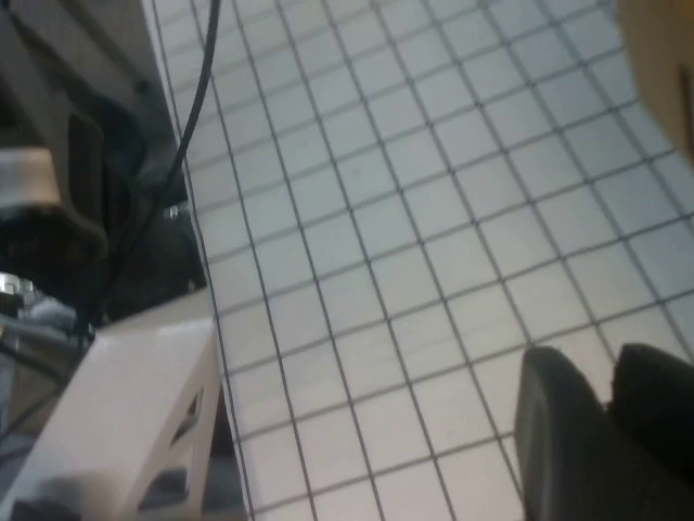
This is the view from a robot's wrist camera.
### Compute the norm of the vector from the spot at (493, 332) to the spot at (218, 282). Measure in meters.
About 0.206m

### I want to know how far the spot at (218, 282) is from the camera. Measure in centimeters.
About 49.4cm

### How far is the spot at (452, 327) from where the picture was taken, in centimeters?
About 42.7cm

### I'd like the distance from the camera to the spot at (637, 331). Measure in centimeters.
About 39.3cm

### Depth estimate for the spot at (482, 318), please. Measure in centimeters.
About 42.4cm

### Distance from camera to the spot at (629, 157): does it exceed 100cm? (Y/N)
N

